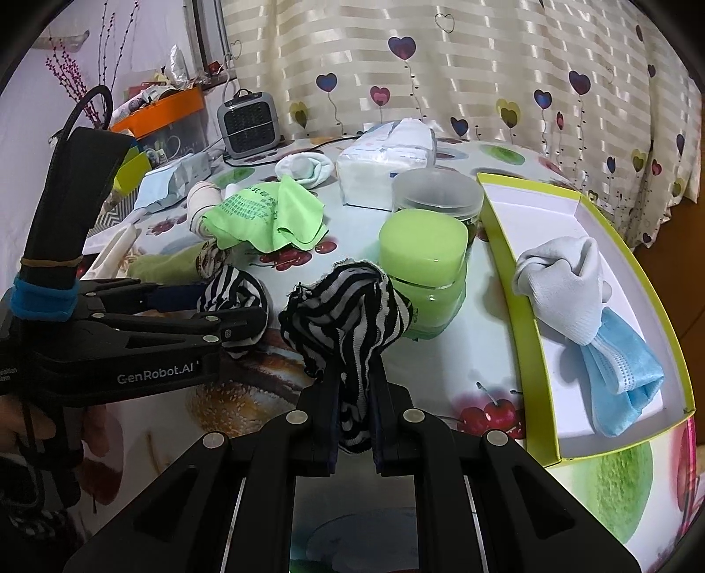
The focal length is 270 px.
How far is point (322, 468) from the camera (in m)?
0.065
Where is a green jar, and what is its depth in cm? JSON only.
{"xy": [422, 245], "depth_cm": 13.0}
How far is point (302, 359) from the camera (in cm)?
16.1
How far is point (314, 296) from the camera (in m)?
0.112
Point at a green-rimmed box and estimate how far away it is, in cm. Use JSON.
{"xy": [525, 213], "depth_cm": 24.8}
